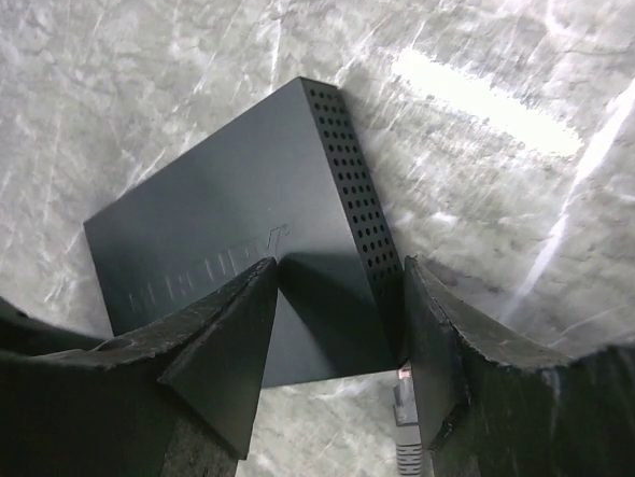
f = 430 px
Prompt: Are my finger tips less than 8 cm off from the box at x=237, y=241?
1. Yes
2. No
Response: 1. Yes

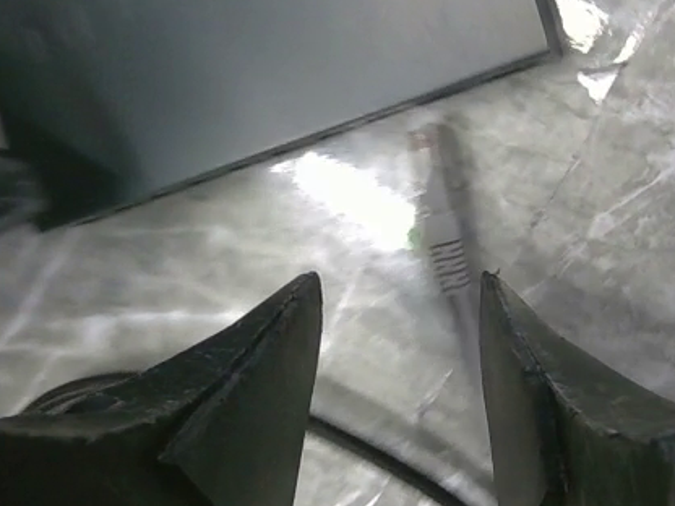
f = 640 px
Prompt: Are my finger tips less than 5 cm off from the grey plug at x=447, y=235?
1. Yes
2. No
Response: 1. Yes

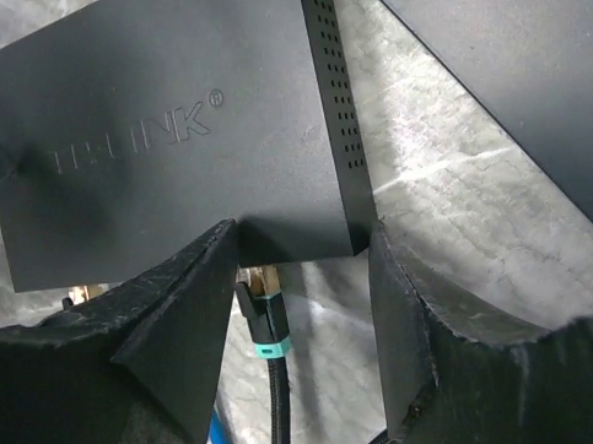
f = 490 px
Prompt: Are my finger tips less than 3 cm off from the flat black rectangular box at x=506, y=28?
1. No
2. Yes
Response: 1. No

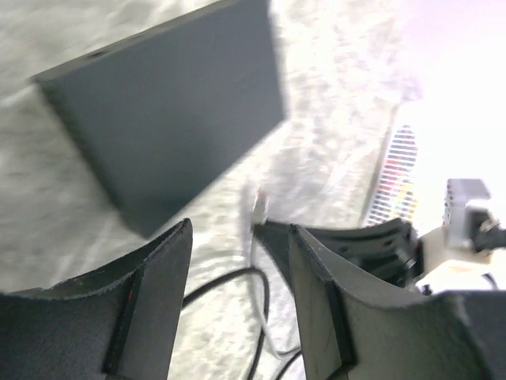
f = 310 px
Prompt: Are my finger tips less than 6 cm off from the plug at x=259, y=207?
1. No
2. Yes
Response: 1. No

